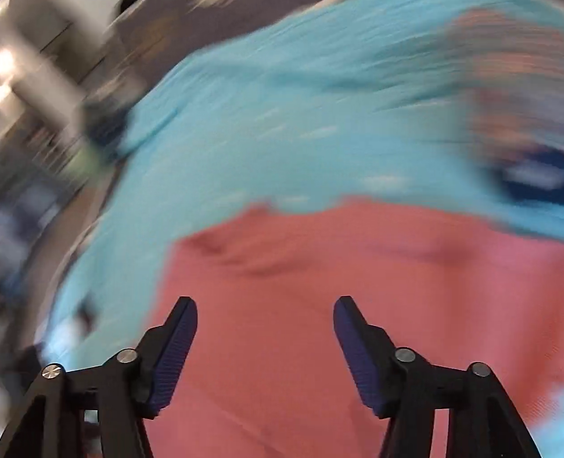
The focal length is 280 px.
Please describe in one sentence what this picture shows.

A blurry view from above a gripper with two black fingers shows a reddish-pink cloth lying on a light blue fabric surface, with indistinct multicoloured and dark items towards the edges.

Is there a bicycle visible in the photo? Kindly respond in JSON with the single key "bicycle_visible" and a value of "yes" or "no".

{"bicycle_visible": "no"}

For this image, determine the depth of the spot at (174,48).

approx. 920 millimetres

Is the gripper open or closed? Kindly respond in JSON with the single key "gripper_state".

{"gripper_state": "open"}

